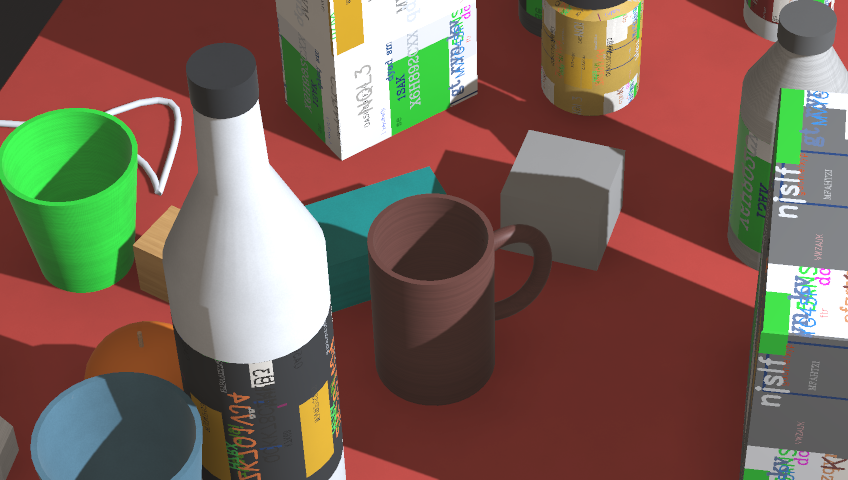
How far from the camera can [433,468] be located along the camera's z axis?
118.6 cm

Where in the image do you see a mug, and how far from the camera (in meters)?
(446, 316), 1.164 meters

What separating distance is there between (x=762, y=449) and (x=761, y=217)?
227 mm

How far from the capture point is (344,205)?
4.164 feet

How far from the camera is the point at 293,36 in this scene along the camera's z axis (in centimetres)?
132.6

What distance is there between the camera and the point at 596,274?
1.279 meters

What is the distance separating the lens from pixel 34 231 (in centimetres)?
124.1

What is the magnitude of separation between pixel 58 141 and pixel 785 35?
0.412 metres

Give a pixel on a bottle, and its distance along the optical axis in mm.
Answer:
(250,294), 1013 mm

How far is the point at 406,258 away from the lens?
121.8cm

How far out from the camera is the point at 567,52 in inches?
52.37

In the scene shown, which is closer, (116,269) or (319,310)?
(319,310)

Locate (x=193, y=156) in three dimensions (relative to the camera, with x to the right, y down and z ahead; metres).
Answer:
(-0.139, -0.050, 1.355)

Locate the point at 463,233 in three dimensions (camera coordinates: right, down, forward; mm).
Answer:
(21, -3, 1201)

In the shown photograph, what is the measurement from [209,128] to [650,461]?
13.59 inches

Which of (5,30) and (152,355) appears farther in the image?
(5,30)

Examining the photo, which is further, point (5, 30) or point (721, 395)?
point (5, 30)

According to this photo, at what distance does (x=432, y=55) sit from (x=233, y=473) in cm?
33.8

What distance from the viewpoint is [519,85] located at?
54.74 inches
